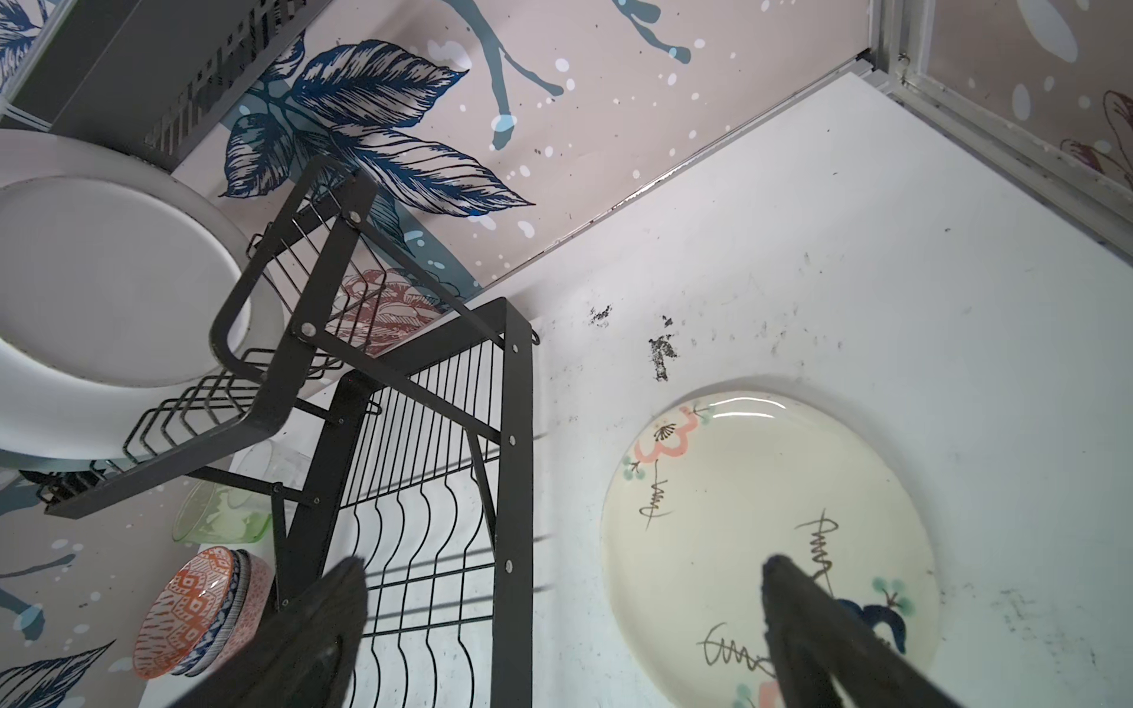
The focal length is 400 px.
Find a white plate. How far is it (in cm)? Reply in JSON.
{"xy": [745, 478], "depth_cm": 29.0}
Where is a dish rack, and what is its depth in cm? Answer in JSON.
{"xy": [415, 495], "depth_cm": 44.2}
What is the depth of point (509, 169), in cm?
50.7
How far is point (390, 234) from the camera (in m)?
0.554
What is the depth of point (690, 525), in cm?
29.2
